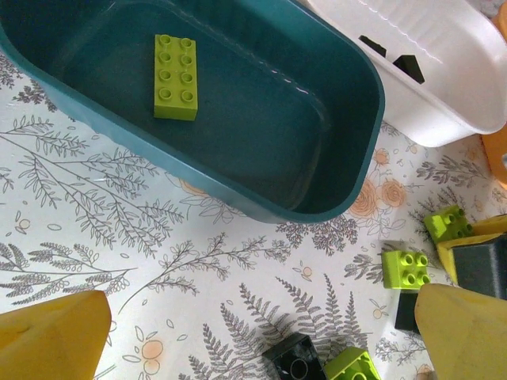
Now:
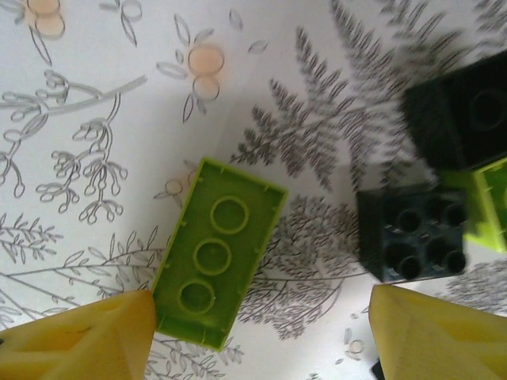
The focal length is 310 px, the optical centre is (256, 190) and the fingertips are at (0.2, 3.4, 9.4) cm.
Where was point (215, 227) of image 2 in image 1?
out of view
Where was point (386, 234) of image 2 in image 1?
out of view
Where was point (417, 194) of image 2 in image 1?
out of view
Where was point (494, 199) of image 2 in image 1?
out of view
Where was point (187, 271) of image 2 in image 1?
out of view
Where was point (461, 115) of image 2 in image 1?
[287, 374]
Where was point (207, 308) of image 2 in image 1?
out of view
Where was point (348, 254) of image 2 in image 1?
out of view
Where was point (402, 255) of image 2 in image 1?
out of view
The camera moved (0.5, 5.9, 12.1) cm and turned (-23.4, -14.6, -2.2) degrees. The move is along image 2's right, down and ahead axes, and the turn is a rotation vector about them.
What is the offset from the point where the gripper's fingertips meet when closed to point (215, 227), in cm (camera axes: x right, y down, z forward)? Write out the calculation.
In image 1: out of view, so can't triangulate
Depth ≈ 10.5 cm
Right of the camera = (x - centre x) · depth / focal length = (215 - 256) · 10.5 / 310 = -1.4 cm
Down from the camera = (y - centre y) · depth / focal length = (227 - 190) · 10.5 / 310 = 1.3 cm
Offset = (right, down, depth) - fingertips = (-1.4, 1.3, 10.5) - (0.2, 3.4, 9.4) = (-1.6, -2.1, 1.1) cm
Between the fingers? no
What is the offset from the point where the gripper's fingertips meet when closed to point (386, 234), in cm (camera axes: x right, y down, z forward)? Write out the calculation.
In image 1: out of view, so can't triangulate
Depth ≈ 10.4 cm
Right of the camera = (x - centre x) · depth / focal length = (386 - 256) · 10.4 / 310 = 4.4 cm
Down from the camera = (y - centre y) · depth / focal length = (234 - 190) · 10.4 / 310 = 1.5 cm
Offset = (right, down, depth) - fingertips = (4.4, 1.5, 10.4) - (0.2, 3.4, 9.4) = (4.2, -1.9, 1.0) cm
Between the fingers? no
